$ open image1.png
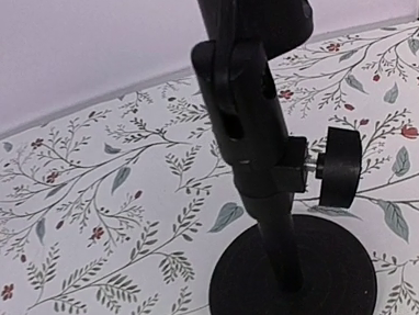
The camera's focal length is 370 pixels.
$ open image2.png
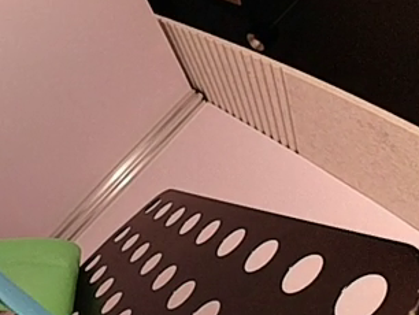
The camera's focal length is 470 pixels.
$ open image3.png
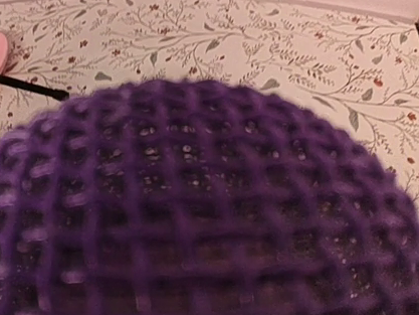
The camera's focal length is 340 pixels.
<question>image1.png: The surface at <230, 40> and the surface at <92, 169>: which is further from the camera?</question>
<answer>the surface at <92, 169></answer>
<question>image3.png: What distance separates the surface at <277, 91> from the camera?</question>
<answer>18.7 inches</answer>
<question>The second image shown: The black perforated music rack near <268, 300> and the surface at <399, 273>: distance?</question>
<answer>2.6 inches</answer>
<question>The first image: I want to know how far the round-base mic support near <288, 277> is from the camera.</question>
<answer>8.0 inches</answer>
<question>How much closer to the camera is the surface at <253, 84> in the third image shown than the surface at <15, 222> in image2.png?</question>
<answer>11.9 inches</answer>
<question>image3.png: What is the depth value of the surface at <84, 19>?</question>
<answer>22.9 inches</answer>
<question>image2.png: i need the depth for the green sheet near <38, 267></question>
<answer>16.1 inches</answer>
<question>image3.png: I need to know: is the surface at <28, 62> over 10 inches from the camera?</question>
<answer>yes</answer>
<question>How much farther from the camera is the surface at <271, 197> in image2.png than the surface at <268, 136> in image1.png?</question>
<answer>27.6 inches</answer>
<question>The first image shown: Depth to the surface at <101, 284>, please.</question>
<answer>11.1 inches</answer>
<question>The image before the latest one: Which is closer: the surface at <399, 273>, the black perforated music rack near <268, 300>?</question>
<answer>the surface at <399, 273></answer>
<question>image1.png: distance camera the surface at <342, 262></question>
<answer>8.8 inches</answer>
